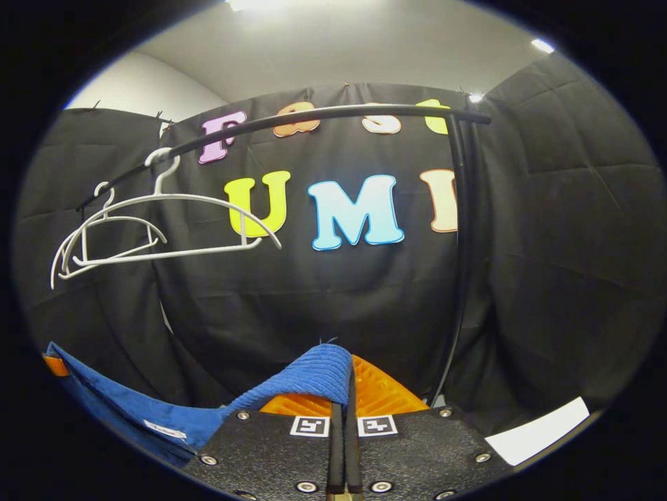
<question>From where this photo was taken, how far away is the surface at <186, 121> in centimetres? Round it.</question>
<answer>Close to 93 cm.</answer>
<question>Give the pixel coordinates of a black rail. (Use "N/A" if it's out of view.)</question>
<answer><319, 113></answer>
